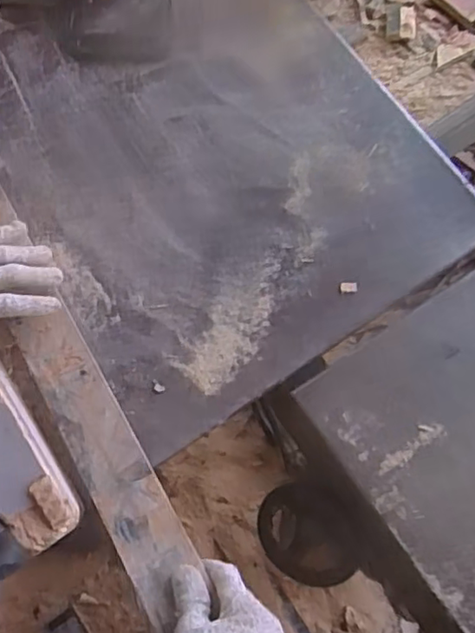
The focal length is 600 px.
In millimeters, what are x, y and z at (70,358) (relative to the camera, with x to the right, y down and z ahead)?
(-171, 42, 600)

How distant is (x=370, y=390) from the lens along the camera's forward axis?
2.027 ft

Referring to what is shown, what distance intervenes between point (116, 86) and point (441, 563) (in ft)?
1.973

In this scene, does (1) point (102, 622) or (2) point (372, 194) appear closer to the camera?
(2) point (372, 194)

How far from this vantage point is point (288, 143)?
2.185 feet

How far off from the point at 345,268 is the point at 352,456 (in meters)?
0.188

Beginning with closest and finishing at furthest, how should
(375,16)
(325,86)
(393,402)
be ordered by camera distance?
(393,402) → (325,86) → (375,16)

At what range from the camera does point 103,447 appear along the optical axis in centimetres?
57.1

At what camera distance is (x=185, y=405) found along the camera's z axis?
24.04 inches

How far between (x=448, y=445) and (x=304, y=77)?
1.362 feet

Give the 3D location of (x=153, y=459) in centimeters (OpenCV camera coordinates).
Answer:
(-8.4, 13.9, 59.1)

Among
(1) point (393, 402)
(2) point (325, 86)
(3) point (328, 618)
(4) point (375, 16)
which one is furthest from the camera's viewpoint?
(3) point (328, 618)

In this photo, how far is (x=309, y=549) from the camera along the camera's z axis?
0.726 meters

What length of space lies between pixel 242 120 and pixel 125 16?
200 mm

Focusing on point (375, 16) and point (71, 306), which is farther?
point (375, 16)

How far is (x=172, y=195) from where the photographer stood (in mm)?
663

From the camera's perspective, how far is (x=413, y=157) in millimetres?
660

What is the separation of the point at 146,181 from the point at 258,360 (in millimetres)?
235

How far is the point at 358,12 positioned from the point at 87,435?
610 millimetres

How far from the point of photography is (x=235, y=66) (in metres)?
0.689

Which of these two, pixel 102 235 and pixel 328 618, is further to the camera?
pixel 328 618

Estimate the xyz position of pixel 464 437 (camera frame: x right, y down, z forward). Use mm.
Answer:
(211, 114, 612)

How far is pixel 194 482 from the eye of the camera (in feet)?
4.043
